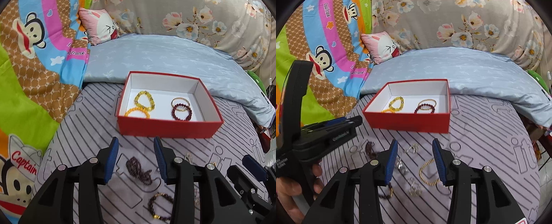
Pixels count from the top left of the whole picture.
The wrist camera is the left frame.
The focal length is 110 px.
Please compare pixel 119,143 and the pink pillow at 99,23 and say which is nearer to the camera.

It looks like pixel 119,143 is nearer.

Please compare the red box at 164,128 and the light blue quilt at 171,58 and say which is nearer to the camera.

It looks like the red box is nearer.

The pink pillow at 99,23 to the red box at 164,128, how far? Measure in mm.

Estimated: 859mm.

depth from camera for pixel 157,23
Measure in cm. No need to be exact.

77cm, roughly.

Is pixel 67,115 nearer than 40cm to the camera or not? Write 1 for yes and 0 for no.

1

